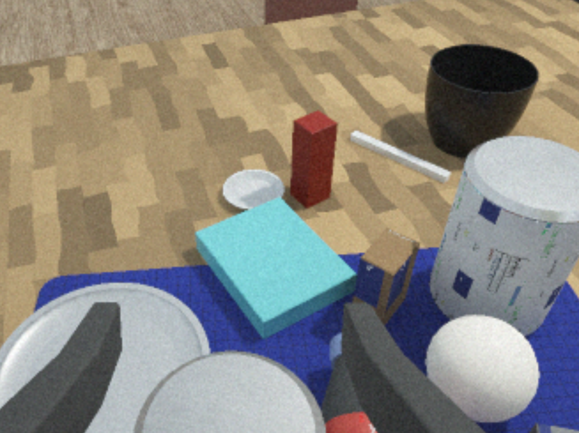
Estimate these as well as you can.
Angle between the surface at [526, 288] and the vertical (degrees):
0
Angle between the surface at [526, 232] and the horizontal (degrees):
90
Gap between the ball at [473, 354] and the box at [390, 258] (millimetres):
33
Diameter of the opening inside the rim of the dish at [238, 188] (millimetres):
47
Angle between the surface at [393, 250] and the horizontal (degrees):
0
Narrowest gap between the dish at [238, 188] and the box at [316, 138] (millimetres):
5
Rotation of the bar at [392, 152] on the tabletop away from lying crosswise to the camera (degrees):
40
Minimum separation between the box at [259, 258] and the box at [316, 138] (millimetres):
22
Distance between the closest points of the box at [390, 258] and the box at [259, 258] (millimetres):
8
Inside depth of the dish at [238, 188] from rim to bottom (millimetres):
6
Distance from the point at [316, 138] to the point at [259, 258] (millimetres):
98
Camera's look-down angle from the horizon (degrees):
43
